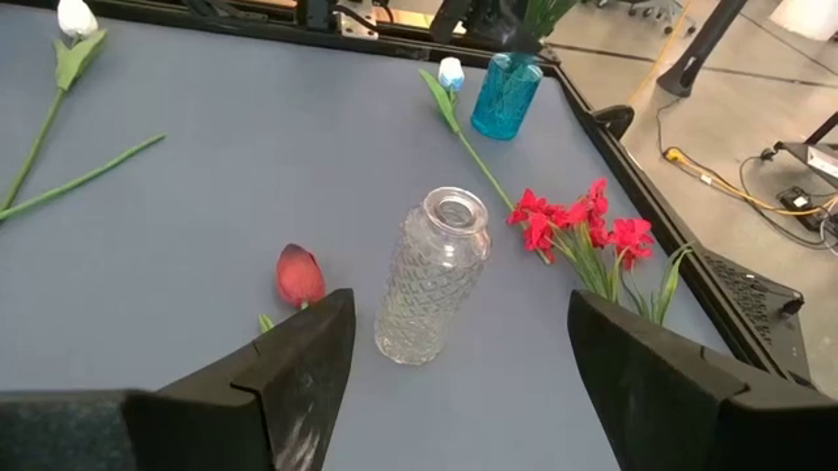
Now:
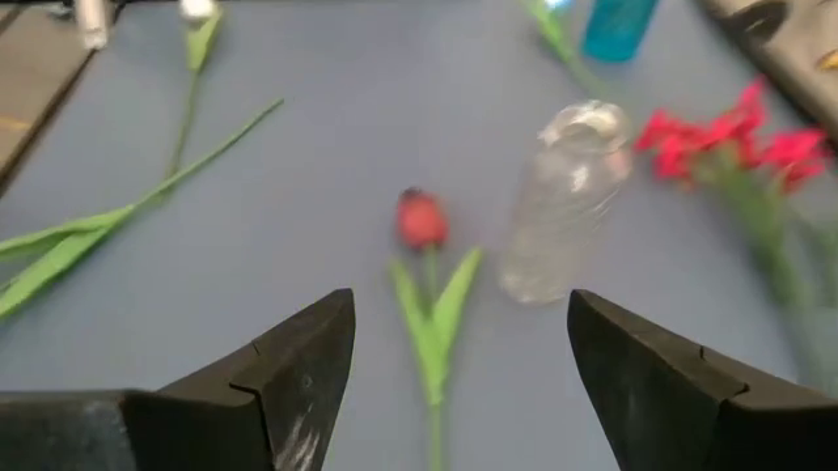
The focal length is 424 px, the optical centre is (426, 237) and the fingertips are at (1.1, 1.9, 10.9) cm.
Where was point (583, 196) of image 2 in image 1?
[449, 270]
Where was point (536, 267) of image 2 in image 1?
[409, 331]
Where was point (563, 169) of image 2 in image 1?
[433, 243]
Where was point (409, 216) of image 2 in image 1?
[286, 274]
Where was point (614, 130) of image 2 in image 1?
[475, 214]
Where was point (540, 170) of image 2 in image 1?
[413, 242]
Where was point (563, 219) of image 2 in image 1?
[432, 289]
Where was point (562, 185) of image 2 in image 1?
[432, 257]
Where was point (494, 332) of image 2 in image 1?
[371, 389]
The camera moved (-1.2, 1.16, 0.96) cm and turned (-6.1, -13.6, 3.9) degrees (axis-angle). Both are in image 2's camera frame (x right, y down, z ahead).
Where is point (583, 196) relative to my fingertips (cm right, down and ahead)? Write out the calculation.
Same point in image 1: (449, 270)
Lens distortion: small
With the camera's turn undone = (449, 270) rotated by (6.1, 13.6, -3.9) degrees = (554, 220)
Disparity in x = 554 - 583 = -29 px
Pixels from centre = 554 - 426 = 128 px
Depth = (focal length × move right - pixels from centre × move ahead) / disparity = (424 × (-1.2) - 128 × 0.96) / (-29) = (-508.8 - 122.88) / (-29) = -631.68 / (-29) = 21.8 cm
Right of the camera = (x - centre x) × depth / focal length = (583 - 426) × 21.8 / 424 = 8.1 cm
Down from the camera = (y - centre y) × depth / focal length = (196 - 237) × 21.8 / 424 = -2.1 cm
Offset = (right, down, depth) - fingertips = (8.1, -2.1, 21.8) - (1.1, 1.9, 10.9) = (7.0, -4.0, 10.9) cm
Between the fingers? no
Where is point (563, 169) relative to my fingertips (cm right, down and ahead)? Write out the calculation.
Same point in image 1: (433, 243)
Lens distortion: small
With the camera's turn undone = (433, 243) rotated by (6.1, 13.6, -3.9) degrees = (535, 193)
Disparity in x = 535 - 563 = -28 px
Pixels from centre = 535 - 426 = 109 px
Depth = (focal length × move right - pixels from centre × move ahead) / disparity = (424 × (-1.2) - 109 × 0.96) / (-28) = (-508.8 - 104.64) / (-28) = -613.44 / (-28) = 21.9 cm
Right of the camera = (x - centre x) × depth / focal length = (563 - 426) × 21.9 / 424 = 7.1 cm
Down from the camera = (y - centre y) × depth / focal length = (169 - 237) × 21.9 / 424 = -3.5 cm
Offset = (right, down, depth) - fingertips = (7.1, -3.5, 21.9) - (1.1, 1.9, 10.9) = (6.0, -5.4, 11.0) cm
Between the fingers? no
